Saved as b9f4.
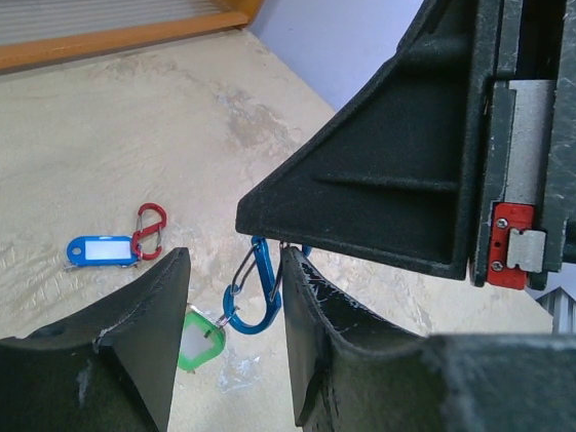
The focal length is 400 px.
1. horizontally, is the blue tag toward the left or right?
Left
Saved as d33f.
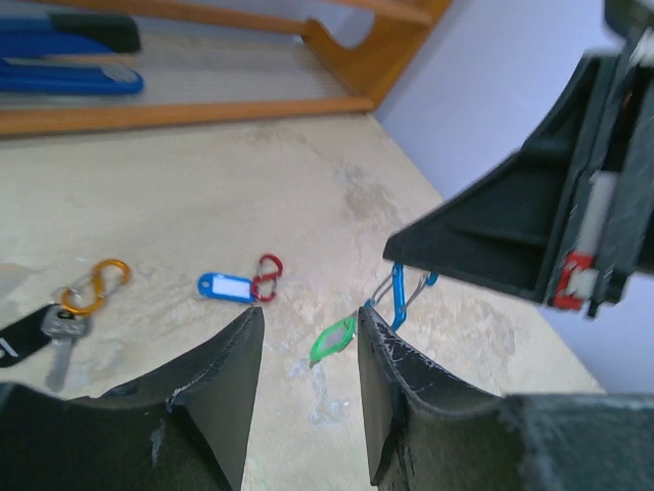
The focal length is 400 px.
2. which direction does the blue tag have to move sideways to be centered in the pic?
Right
